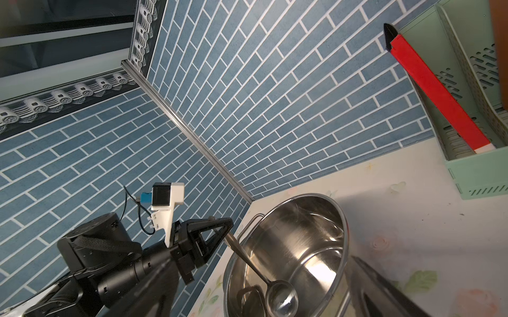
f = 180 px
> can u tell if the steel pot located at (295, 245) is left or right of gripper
right
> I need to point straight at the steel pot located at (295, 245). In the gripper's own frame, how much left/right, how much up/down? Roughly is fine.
right 10 cm, down 29 cm
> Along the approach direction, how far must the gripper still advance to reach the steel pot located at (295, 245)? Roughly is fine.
26 cm
